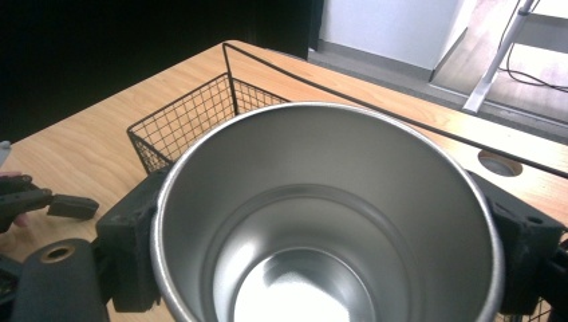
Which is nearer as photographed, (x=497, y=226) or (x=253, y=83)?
(x=497, y=226)

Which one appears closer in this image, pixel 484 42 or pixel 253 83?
pixel 253 83

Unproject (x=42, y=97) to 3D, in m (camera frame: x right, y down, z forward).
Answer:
(-0.765, -0.200, 0.916)

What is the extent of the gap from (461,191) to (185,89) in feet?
1.628

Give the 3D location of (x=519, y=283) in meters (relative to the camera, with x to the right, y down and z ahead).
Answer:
(0.053, 0.028, 0.065)

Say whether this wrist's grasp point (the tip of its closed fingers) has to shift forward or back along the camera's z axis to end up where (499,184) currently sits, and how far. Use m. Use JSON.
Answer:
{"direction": "forward", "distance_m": 0.227}

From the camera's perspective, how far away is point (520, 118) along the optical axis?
4.990ft

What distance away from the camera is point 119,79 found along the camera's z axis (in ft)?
3.557

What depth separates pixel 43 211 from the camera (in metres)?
0.322

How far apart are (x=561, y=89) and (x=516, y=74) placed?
0.785 feet

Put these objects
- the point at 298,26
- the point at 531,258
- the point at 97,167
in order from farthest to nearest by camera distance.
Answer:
the point at 298,26, the point at 97,167, the point at 531,258

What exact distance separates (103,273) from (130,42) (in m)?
1.218

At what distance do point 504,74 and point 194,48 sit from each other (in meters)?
1.855

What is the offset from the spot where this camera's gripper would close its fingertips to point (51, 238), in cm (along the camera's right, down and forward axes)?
(-24.8, 7.3, 18.5)

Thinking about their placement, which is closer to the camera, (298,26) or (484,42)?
(298,26)

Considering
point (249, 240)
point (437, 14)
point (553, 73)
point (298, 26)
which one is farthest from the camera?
point (553, 73)

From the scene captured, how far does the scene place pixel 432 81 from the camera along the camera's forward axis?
177.6cm

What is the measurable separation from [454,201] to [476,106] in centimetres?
178.8

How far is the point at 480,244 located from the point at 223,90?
468mm

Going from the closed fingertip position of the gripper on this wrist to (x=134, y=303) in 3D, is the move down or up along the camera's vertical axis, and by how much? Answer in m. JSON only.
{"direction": "down", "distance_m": 0.027}

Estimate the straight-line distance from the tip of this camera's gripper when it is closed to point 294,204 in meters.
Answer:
0.011

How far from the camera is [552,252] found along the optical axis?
6.3 centimetres

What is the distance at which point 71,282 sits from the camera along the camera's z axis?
5.2cm

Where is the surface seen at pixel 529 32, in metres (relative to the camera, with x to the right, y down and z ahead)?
(1.282, -0.664, 1.506)

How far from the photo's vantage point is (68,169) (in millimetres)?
367

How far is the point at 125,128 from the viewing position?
1.398ft

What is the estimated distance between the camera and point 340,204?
107 millimetres
